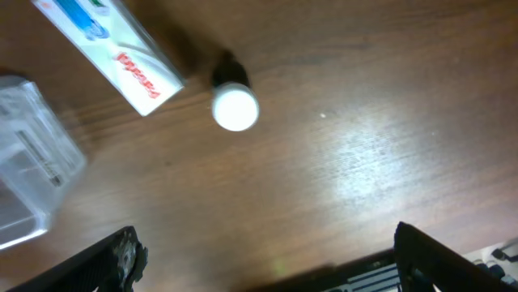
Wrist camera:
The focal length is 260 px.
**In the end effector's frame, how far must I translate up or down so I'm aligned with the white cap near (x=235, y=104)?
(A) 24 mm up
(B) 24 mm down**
A

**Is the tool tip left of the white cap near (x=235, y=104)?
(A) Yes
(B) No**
B

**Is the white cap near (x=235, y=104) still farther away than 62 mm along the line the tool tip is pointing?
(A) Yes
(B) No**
A

